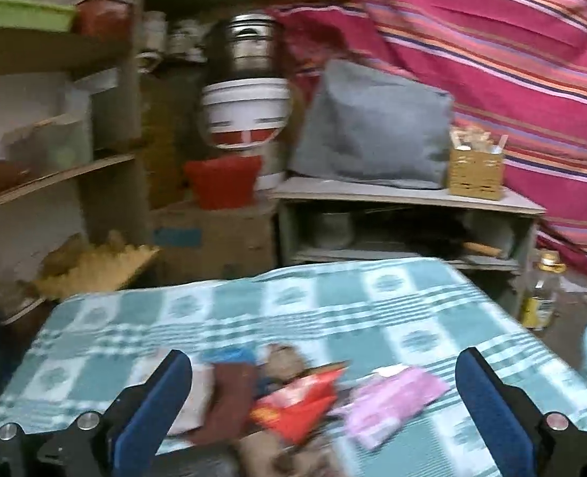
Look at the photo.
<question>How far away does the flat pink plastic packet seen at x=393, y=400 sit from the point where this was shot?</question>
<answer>0.261 m</answer>
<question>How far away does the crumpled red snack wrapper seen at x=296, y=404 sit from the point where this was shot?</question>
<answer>0.259 m</answer>
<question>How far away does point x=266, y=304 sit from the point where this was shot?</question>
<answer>0.481 m</answer>
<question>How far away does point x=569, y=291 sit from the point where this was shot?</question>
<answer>1.236 m</answer>
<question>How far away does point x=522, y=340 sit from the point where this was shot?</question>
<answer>0.338 m</answer>
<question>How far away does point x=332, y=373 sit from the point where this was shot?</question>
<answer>0.274 m</answer>
